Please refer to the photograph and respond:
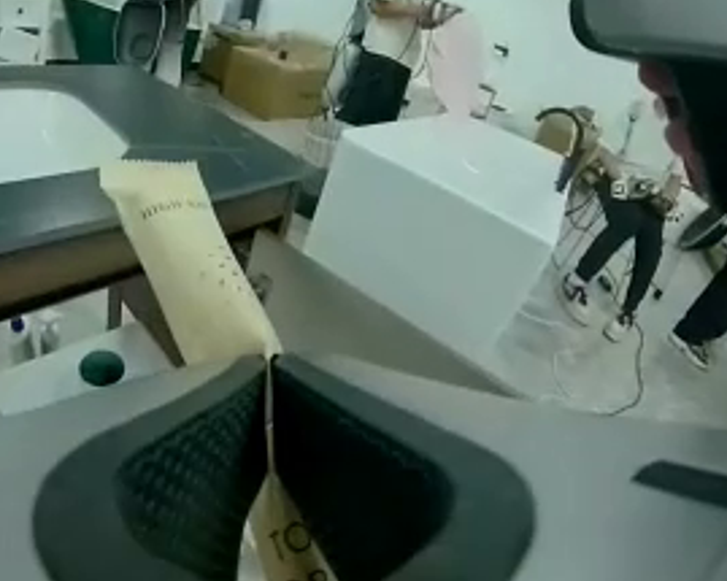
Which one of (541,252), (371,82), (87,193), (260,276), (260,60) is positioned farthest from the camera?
(260,60)

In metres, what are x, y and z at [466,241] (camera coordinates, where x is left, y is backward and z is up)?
(-0.301, -1.221, 0.134)

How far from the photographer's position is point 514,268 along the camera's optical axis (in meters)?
1.185

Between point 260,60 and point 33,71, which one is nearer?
point 33,71

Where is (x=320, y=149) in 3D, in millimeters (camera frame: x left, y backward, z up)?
(174, -1692, 602)

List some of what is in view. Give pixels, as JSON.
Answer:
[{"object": "long beige packet", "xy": [190, 260]}]

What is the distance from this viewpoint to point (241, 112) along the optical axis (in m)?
2.871

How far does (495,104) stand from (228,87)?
3.105m

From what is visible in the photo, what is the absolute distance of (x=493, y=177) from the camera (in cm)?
144.3

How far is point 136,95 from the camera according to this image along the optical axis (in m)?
0.504

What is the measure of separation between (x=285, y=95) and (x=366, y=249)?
2049 mm

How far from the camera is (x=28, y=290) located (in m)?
0.261

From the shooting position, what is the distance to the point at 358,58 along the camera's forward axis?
188.8 centimetres

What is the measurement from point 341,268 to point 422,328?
0.344 metres

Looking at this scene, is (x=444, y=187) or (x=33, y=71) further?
(x=444, y=187)

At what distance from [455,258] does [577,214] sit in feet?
7.617

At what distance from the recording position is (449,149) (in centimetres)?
155.3

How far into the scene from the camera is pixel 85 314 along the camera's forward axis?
1.004 meters
